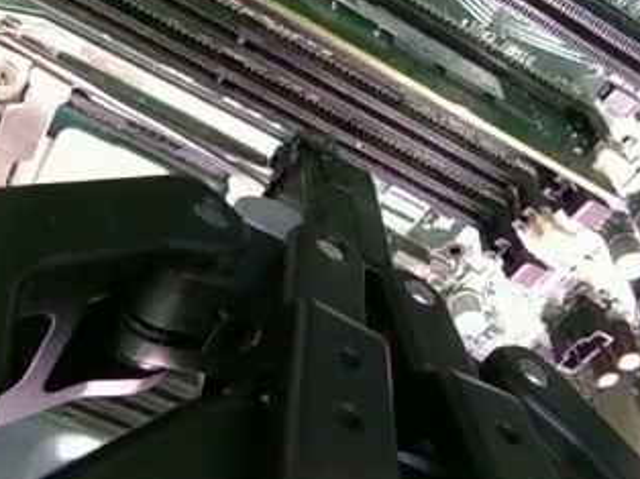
Seen from the camera, the point at [7, 337] lies at a depth of 8 cm.
Between the point at [588, 47] and the point at [618, 241], the greater distance from the camera belongs to the point at [618, 241].
The point at [634, 78] sits 17 cm from the camera.
